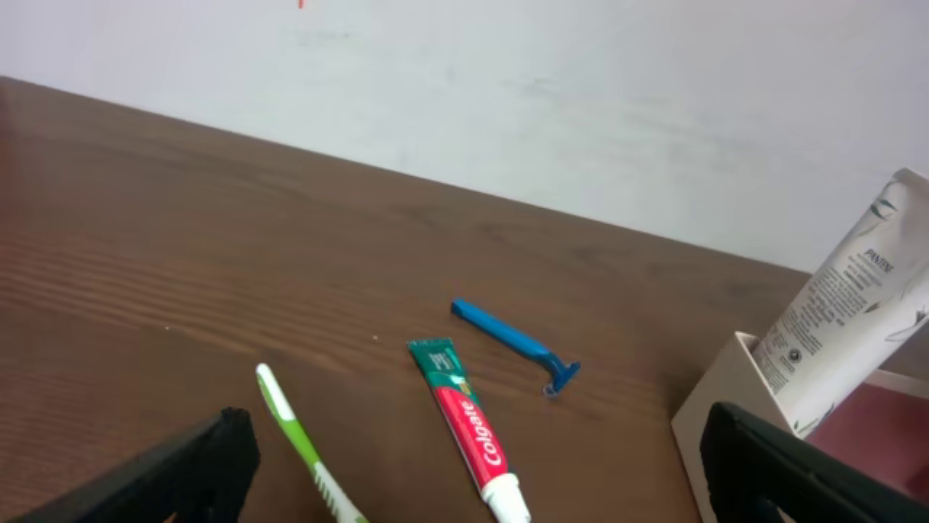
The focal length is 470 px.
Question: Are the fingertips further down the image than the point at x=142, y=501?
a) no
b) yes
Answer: a

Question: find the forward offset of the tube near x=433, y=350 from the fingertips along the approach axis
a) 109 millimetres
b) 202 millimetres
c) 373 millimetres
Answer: b

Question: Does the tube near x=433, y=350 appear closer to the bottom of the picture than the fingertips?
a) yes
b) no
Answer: b

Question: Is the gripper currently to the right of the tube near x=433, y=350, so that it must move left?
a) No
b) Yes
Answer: b

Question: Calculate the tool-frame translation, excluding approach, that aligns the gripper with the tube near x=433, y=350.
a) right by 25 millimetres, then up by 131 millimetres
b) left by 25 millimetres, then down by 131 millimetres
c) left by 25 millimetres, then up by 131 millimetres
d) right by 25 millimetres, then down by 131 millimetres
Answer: b

